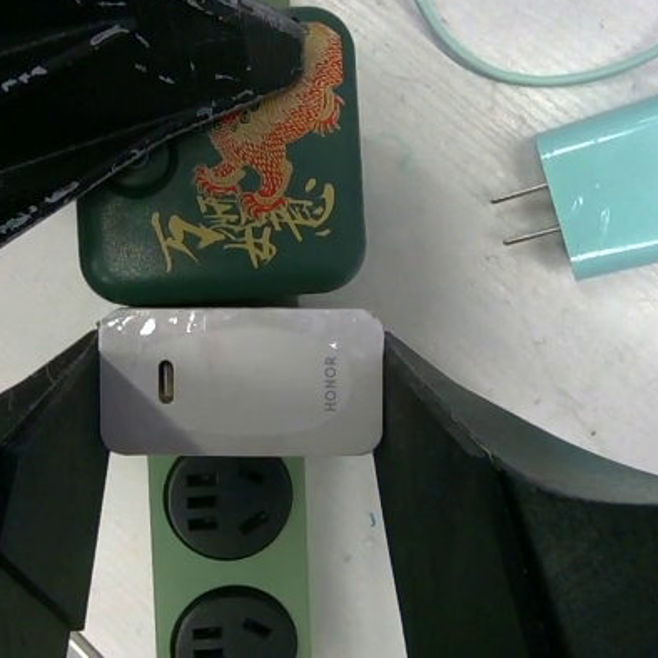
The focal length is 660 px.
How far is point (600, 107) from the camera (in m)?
0.189
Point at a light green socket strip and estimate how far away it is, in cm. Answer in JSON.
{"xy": [278, 570], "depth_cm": 17.8}
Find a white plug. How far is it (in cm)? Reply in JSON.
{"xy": [229, 381], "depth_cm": 12.5}
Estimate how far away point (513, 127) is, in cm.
19.6
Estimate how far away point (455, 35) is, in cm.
19.7
